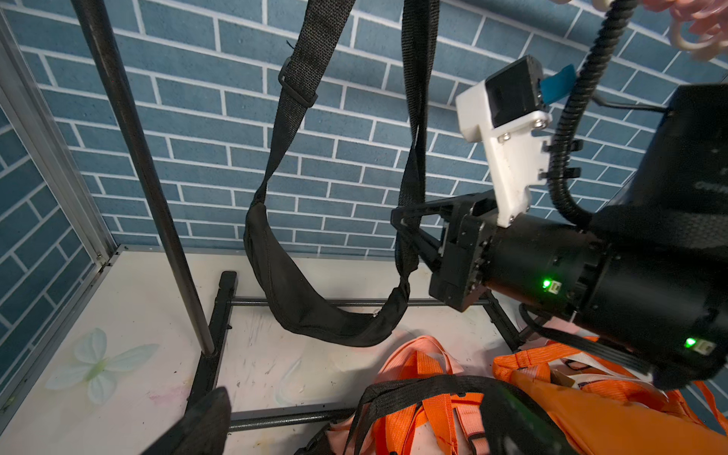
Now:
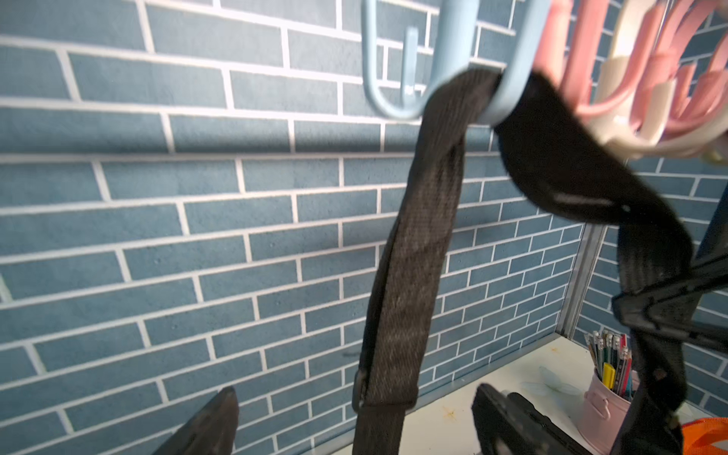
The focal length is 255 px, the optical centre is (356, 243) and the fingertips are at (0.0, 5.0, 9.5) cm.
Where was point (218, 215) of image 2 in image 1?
[291, 14]
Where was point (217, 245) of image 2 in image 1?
[285, 44]
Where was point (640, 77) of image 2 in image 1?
out of view
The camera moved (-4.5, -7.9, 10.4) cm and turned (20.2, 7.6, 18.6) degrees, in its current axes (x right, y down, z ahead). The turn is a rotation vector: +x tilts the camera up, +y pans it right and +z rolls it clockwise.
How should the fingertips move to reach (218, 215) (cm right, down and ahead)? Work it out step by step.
Match in image 1: (291, 14)
Lens distortion: small, but non-square pixels can throw off triangulation
Depth by eye ~ 29.4 cm
Right of the camera ~ -15.8 cm
Down from the camera ~ -3.0 cm
From the fingertips = (right, down, depth) - fingertips = (-15.8, -3.0, 29.4) - (0.0, 5.0, 9.5) = (-15.8, -8.0, 19.9) cm
Between the fingers? no
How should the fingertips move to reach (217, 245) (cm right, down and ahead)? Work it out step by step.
Match in image 1: (285, 44)
Lens distortion: small, but non-square pixels can throw off triangulation
Depth by eye ~ 30.3 cm
Right of the camera = (x - centre x) * depth / focal length = (217 - 356) * 30.3 / 255 = -16.5 cm
Down from the camera = (y - centre y) * depth / focal length = (245 - 243) * 30.3 / 255 = 0.2 cm
From the fingertips = (right, down, depth) - fingertips = (-16.5, 0.2, 30.3) - (0.0, 5.0, 9.5) = (-16.5, -4.8, 20.8) cm
Between the fingers? no
